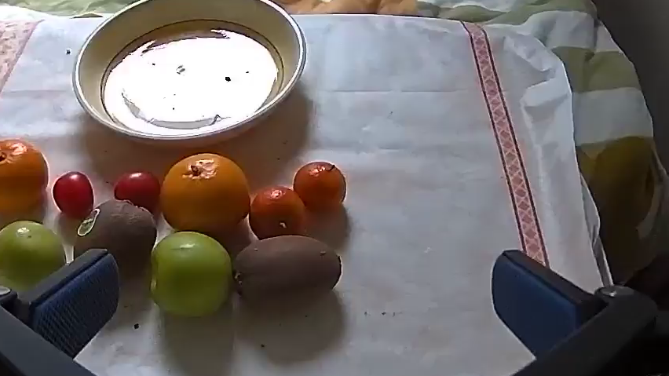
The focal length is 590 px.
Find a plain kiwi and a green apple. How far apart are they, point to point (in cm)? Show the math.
Plain kiwi: at (276, 266), depth ≈ 35.0 cm
Green apple: at (189, 263), depth ≈ 33.9 cm
Offset in the image plane ≈ 5.2 cm
Depth offset = 35.0 - 33.9 = 1.1 cm
Total distance = √(offset in the image plane² + depth offset²) = √(5.2² + 1.1²) = 5.3 cm
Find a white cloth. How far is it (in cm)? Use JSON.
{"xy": [390, 104], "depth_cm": 49.6}
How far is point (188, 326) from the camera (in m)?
0.35
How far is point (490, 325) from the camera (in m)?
0.35
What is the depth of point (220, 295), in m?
0.34
